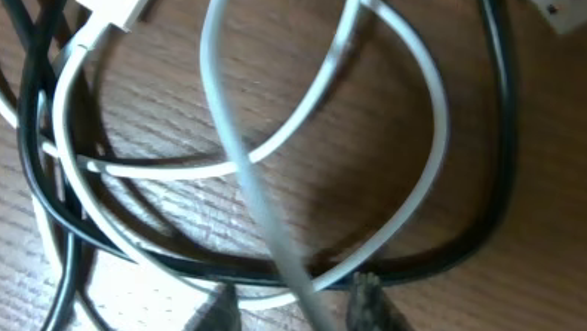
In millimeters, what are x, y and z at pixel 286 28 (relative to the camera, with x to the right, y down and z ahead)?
(-2, -35, 122)

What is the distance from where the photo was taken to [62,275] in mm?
131

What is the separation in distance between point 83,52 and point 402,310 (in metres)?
0.11

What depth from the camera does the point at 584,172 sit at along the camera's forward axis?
0.12 m

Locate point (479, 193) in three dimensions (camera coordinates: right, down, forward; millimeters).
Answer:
(48, 7, 124)

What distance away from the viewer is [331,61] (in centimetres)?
11.8

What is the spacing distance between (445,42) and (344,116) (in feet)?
0.10

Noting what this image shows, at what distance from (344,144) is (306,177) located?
13 mm

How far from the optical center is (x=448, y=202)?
12.5 centimetres

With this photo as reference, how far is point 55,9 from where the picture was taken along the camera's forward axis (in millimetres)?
121

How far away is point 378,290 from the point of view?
8.9 centimetres

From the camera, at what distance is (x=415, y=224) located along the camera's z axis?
126mm

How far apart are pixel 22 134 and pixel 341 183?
84mm

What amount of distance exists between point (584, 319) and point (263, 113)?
9.9cm

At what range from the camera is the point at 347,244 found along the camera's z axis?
12.8 cm

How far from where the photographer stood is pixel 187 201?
129 millimetres

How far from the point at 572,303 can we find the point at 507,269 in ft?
0.06

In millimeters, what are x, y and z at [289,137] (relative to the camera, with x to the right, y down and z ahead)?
(-1, -7, 125)
